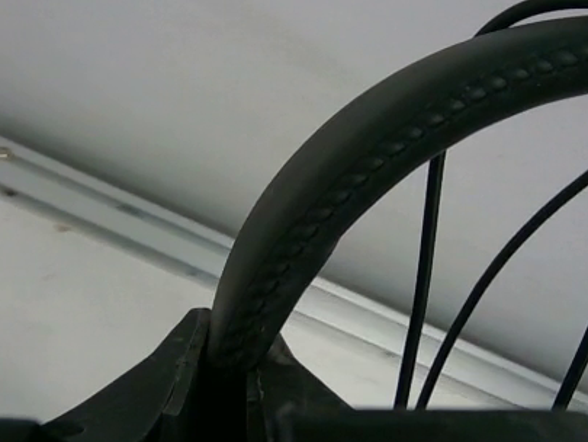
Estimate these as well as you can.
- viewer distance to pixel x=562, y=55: 9.7 centimeters
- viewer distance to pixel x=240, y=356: 10.3 centimeters
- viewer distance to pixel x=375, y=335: 51.7 centimeters
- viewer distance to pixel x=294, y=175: 10.7 centimeters
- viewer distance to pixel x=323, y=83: 35.6 centimeters
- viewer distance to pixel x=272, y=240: 10.1 centimeters
